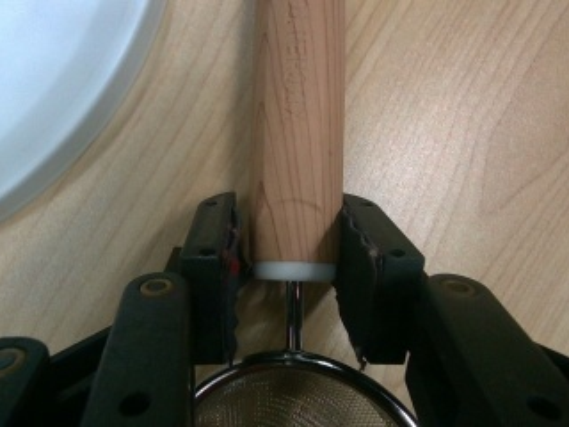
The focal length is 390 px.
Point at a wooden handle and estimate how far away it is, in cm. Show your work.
Position in the image: (297, 180)
Edge pixels: (254, 139), (342, 141)
Apparent span = √((342 − 254)² + (141 − 139)²) = 88 px
True span ≈ 2.0 cm
Depth = focal length × true span / apparent span = 390 × 2.0 / 88 = 8.9 cm
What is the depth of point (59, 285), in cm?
10.9
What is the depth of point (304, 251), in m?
0.086
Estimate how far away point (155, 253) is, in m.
0.110
